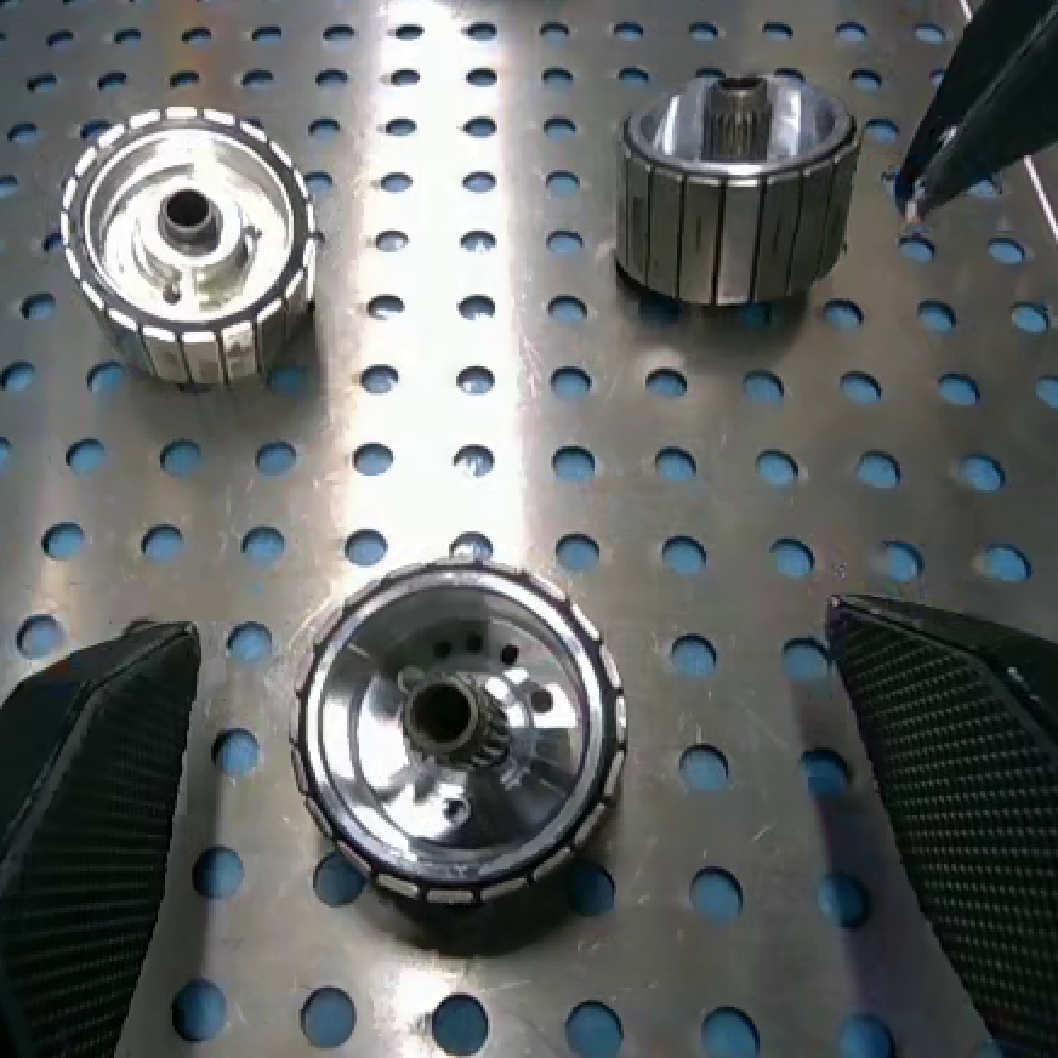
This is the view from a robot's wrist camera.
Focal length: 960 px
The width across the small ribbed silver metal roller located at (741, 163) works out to 34 millimeters.
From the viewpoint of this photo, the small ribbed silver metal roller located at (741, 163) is 142 millimeters away.
